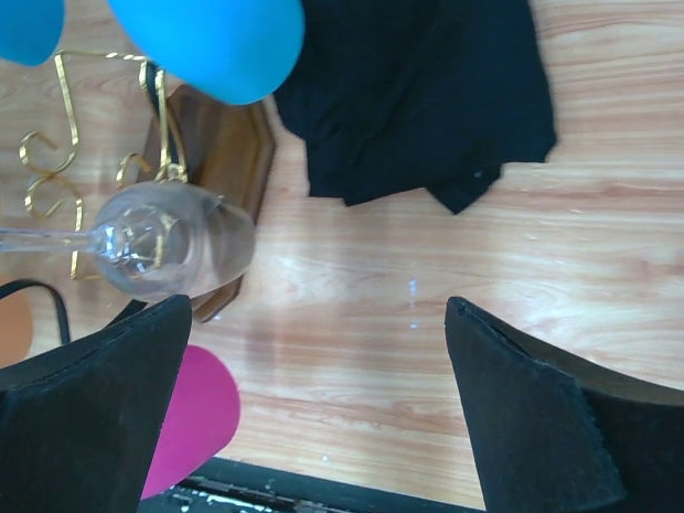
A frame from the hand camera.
Estimate the camera's range to point [193, 380]. (in inches) -> 10.3
what depth is point [279, 164] at
(in inches) -> 15.4
How far off is point [611, 352] from whoever took this picture (inches)? -> 12.6
